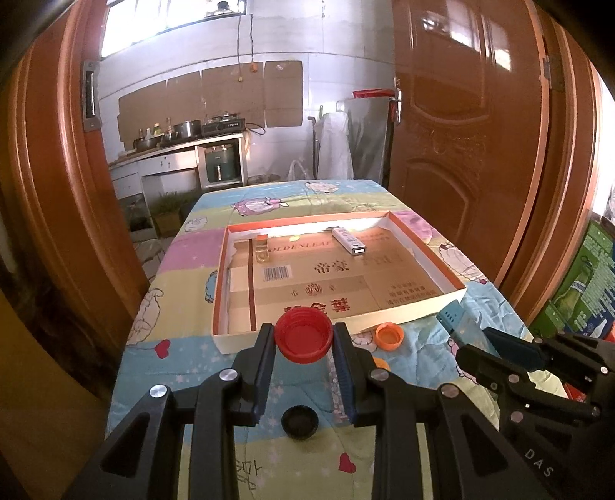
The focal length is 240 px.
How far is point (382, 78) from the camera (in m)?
1.64
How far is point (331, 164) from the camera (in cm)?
143.5
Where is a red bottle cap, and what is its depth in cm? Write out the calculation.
Position in the image: (303, 340)
Endpoints: (301, 364), (306, 306)
Size in the image = sqrt((306 - 301)**2 + (364 - 306)**2) = 58 px
True size ~ 3.0 cm
Depth = focal length * true size / size in the image = 240 * 3.0 / 58 = 12.4 cm
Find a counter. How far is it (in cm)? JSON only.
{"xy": [173, 152], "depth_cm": 135.8}
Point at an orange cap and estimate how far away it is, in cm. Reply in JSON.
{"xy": [388, 335], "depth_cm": 23.1}
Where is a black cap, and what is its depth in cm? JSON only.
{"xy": [300, 422], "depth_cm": 16.2}
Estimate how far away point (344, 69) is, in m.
1.56
